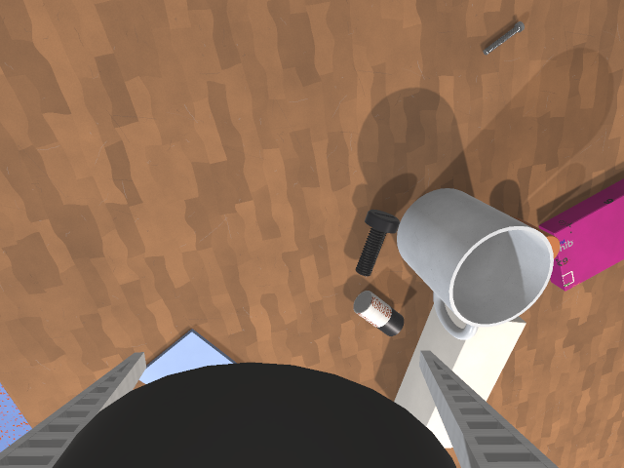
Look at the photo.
The horizontal offset in the image from the tool tip to the tile located at (184, 357) is 113 millimetres to the left.
For the fingertips to be even with the tile located at (184, 357), the arm must advance 203 millimetres.
In the gripper's forward direction, the gap from the tips to the box located at (588, 237) measures 260 millimetres.
Measured sideways from the fingers, the position of the bolt located at (505, 37) is 170 millimetres to the right.
